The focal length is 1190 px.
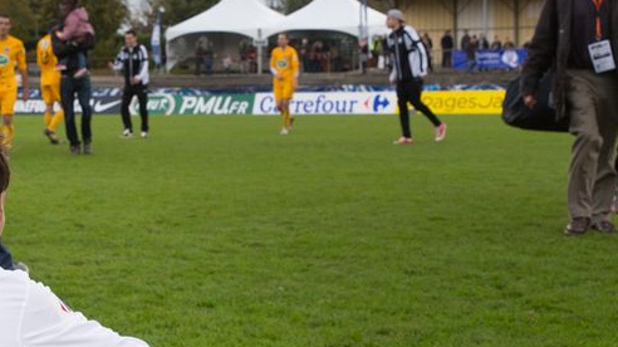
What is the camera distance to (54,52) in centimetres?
1652

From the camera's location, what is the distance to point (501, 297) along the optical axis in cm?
637

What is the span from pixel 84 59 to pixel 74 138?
1135 mm

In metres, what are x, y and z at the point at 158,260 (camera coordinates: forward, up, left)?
(7.39, -0.55, 0.94)

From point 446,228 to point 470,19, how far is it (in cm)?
4541

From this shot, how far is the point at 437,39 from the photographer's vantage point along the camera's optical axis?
2103 inches

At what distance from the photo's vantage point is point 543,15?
28.0 feet

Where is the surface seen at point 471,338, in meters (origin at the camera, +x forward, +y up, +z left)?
(5.42, -0.75, -0.73)

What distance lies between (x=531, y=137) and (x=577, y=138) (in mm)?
10765

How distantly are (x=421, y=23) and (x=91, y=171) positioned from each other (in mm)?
41429

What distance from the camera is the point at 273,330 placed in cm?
557

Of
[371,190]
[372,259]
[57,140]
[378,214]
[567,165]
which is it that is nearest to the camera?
[372,259]

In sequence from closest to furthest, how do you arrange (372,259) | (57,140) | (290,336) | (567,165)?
(290,336) → (372,259) → (567,165) → (57,140)

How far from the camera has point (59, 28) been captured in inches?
648

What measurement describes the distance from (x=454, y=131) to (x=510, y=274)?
48.6 ft

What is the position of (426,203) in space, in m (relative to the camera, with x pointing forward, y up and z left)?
(10.46, -0.26, -1.01)

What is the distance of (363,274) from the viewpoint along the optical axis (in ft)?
23.0

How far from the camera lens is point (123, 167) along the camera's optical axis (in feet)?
46.5

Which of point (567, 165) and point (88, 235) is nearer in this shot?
point (88, 235)

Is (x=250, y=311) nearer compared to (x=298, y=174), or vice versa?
(x=250, y=311)

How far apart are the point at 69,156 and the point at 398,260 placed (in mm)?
9429

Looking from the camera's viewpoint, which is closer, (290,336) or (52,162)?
(290,336)

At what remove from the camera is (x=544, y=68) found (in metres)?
8.72
